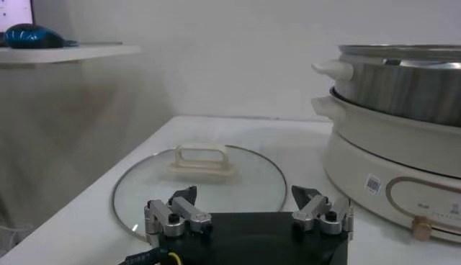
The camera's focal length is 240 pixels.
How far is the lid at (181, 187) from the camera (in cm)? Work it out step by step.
Real span ≈ 28.6 cm
Opposite edges: (112, 203), (278, 167)
Apparent span = sqrt((278 - 112)^2 + (203 - 167)^2) = 170 px
Depth = focal length * real span / apparent span = 240 * 28.6 / 170 = 40.4 cm
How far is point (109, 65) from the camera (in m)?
0.728
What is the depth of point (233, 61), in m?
0.675
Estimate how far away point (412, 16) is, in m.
0.572
